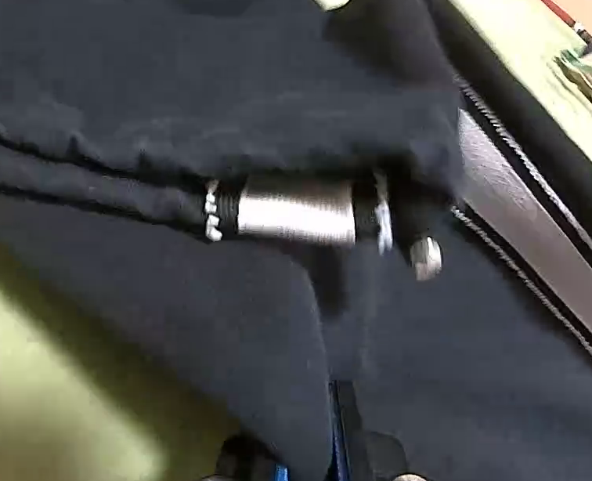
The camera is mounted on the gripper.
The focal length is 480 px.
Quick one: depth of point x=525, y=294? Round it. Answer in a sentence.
It's 18cm away.
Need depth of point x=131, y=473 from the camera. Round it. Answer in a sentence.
It's roughly 10cm from the lens.
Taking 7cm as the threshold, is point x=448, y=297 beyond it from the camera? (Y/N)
Y.
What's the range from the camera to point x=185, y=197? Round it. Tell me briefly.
13cm.
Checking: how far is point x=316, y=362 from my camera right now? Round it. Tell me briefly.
Estimated at 12cm.
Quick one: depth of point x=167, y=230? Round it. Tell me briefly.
About 13cm.
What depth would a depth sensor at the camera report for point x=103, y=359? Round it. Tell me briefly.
12cm.
